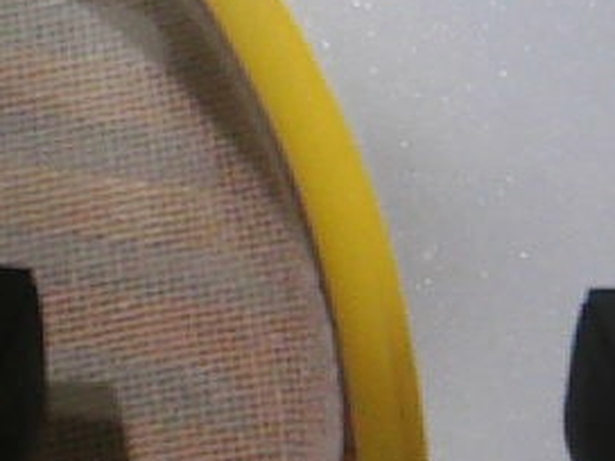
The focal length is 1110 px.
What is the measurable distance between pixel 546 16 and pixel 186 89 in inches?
2.33

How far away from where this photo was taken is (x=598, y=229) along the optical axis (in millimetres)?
175

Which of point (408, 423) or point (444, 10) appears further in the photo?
point (444, 10)

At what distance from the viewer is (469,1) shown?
176 mm

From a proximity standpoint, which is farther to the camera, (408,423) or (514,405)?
(514,405)

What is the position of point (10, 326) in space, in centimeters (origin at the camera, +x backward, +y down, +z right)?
(-10.5, 0.9, -2.8)

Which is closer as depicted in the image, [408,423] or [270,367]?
[408,423]

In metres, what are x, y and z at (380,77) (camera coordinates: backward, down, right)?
(-0.176, -0.024, 0.012)

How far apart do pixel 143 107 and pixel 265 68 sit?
0.045 m

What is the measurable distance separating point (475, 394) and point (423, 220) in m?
0.028

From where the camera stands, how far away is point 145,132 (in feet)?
0.545

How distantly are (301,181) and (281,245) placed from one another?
0.037 meters

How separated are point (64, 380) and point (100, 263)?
1.7 centimetres

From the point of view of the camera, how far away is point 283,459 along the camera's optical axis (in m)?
0.170

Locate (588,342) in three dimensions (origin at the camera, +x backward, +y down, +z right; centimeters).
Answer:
(-11.2, 1.1, 2.8)

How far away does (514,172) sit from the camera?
6.91 inches

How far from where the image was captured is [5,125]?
0.167 meters

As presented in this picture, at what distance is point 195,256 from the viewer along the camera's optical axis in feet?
0.549

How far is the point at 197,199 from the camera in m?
0.166

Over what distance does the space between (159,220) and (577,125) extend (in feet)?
0.221

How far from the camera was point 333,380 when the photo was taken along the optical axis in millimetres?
169
